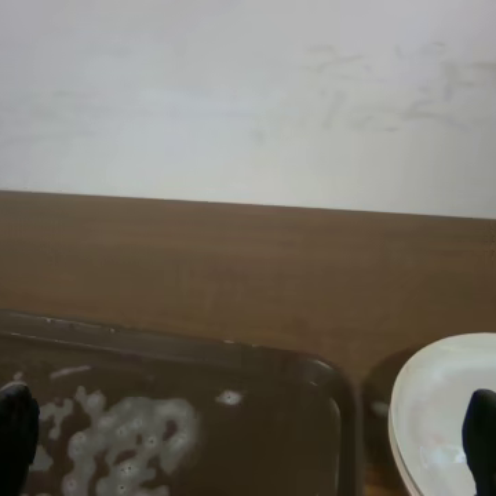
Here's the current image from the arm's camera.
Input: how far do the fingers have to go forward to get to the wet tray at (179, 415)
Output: Around 16.0 centimeters
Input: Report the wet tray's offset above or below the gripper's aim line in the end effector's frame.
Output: 16.3 centimeters down
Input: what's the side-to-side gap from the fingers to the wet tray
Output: 4.8 centimeters left
